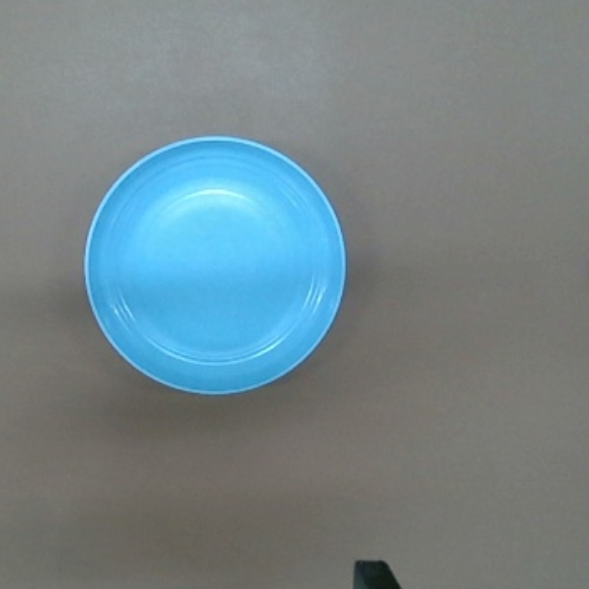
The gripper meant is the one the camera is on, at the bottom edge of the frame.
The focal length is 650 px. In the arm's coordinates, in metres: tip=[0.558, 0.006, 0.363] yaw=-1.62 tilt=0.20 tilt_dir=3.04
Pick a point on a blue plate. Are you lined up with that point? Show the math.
Blue plate: pixel (217, 254)
Going straight down, the gripper lands at: (195, 278)
Offset right in the picture ≈ 0.017 m
Offset up in the picture ≈ 0.019 m
Picture right, in the arm's axes = (cos(yaw), sin(yaw)) = (cos(-1.62), sin(-1.62)) = (-0.049, -0.999)
Picture up, in the arm's axes = (-sin(yaw), cos(yaw)) = (0.999, -0.049)
Move = offset right × picture right + offset up × picture up = 0.017 × (-0.049, -0.999) + 0.019 × (0.999, -0.049) = (0.018, -0.018) m
Goal = tip + move = (0.558, 0.006) + (0.018, -0.018) = (0.576, -0.012) m
Distance to move = √(0.018² + (-0.018)²) = 0.025 m
Lined up (within 0.02 m)? 0.025 ≥ 0.02, so no
